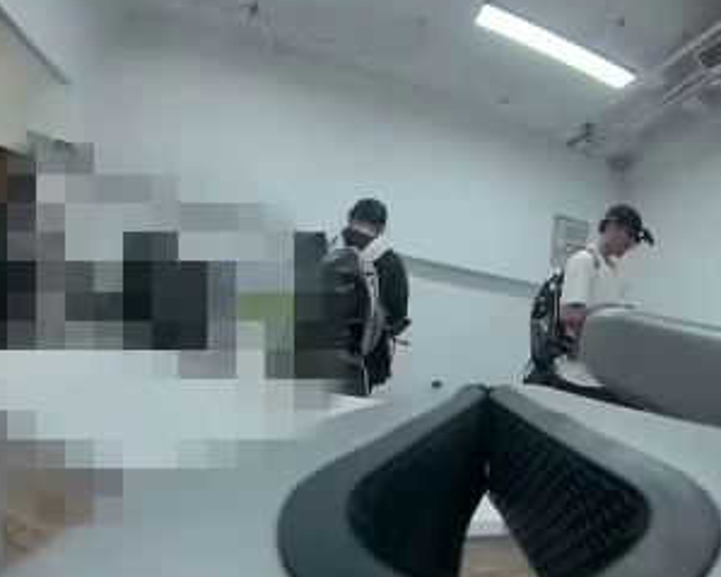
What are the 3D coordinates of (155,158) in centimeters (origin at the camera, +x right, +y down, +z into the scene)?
(-184.8, -104.0, 309.2)

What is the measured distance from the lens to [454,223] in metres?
3.17

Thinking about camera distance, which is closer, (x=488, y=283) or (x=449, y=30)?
(x=449, y=30)

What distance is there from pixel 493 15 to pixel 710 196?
2408 millimetres

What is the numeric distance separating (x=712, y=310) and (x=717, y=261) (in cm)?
40.7

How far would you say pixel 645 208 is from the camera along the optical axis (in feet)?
9.25

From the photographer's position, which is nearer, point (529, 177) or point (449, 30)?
point (449, 30)

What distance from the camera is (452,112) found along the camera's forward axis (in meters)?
3.17

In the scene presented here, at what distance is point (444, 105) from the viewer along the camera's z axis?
316.2 centimetres

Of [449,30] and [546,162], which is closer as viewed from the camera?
[449,30]

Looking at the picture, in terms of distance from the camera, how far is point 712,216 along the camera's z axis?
2029mm

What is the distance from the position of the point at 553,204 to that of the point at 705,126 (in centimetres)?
170.2

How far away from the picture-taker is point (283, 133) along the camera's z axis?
3.13m

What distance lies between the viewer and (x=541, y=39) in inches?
67.44

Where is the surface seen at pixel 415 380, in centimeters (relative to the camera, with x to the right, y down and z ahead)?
(45.5, 80.7, 320.8)

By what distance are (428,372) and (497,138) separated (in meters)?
2.33

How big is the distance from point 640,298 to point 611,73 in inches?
86.62

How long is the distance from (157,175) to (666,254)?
15.146 ft

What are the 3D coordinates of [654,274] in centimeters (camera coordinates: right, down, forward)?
(267.1, -2.8, 265.2)

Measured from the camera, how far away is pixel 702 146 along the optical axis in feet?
6.90

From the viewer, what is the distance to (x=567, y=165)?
320.0 centimetres
